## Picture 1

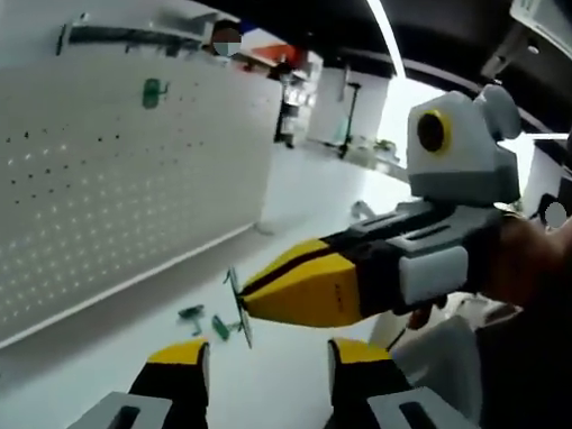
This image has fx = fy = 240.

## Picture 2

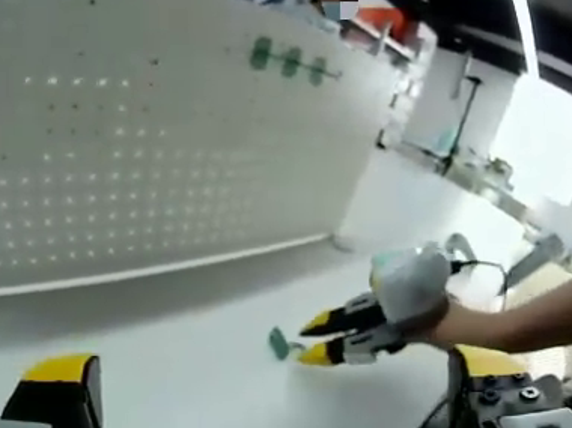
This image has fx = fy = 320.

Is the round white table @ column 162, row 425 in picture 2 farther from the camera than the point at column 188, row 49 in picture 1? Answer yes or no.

no

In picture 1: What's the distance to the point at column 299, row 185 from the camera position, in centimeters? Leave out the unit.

103.1

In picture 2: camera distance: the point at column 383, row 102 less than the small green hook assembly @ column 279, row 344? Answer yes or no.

no

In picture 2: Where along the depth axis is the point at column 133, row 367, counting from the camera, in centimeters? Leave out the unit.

28.3

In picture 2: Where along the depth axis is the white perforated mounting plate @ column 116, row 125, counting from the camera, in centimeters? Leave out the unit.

28.7

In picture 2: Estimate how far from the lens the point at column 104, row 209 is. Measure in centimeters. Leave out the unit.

32.6

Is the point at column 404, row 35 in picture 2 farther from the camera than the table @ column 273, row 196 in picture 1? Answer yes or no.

yes

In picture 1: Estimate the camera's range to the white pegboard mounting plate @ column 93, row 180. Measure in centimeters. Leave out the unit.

23.9

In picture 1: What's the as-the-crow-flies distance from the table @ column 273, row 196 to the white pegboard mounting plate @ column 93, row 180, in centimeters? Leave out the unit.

65.1

